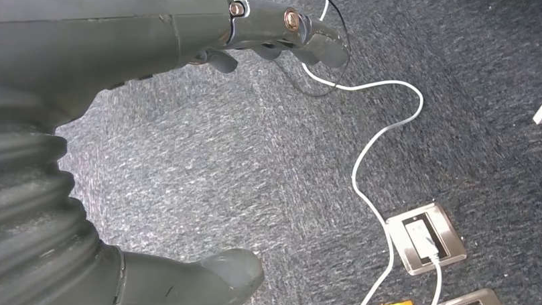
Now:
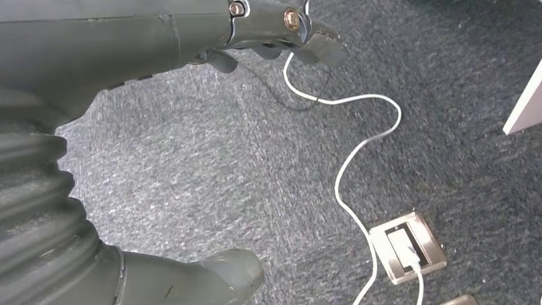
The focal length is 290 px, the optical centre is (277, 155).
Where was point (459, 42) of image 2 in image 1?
[489, 25]
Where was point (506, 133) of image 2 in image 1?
[537, 122]
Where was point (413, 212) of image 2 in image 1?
[433, 202]
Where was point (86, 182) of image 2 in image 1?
[103, 166]
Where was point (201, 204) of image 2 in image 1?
[216, 189]
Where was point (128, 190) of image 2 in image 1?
[144, 174]
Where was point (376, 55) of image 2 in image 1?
[398, 39]
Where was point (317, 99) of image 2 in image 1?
[335, 85]
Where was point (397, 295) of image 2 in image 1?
[413, 286]
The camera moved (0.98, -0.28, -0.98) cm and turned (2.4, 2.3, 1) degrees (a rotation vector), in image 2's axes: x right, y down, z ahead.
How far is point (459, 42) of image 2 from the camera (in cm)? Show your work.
Same point in image 1: (489, 25)
Lens distortion: small
With the camera's turn undone = (489, 25) rotated by (-2.4, -2.3, -1) degrees = (466, 39)
Disparity in x = 466 - 459 = 7 px, too small to triangulate
Depth by eye ~ 70.0 cm
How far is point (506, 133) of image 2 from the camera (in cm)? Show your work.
Same point in image 1: (537, 122)
Lens distortion: small
With the camera's turn undone = (537, 122) rotated by (-2.4, -2.3, -1) degrees = (515, 131)
Disparity in x = 515 - 506 = 9 px, too small to triangulate
Depth by eye ~ 59.5 cm
